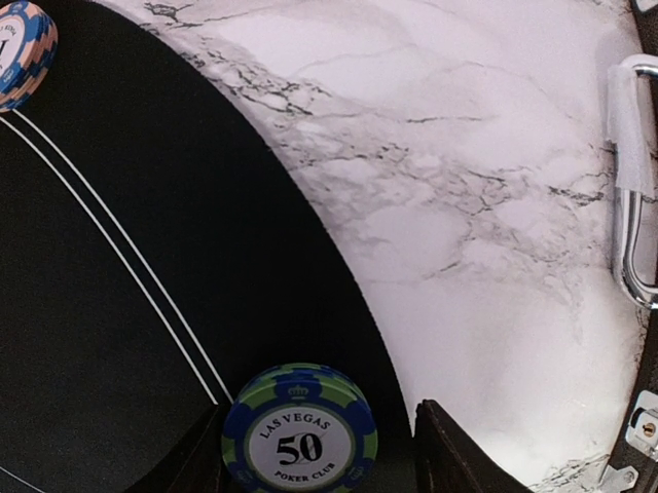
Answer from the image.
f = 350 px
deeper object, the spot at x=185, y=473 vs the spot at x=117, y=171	The spot at x=117, y=171
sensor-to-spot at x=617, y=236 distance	102 mm
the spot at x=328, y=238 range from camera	95 mm
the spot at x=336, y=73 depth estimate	96 mm
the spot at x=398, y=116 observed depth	98 mm
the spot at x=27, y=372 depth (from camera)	87 mm
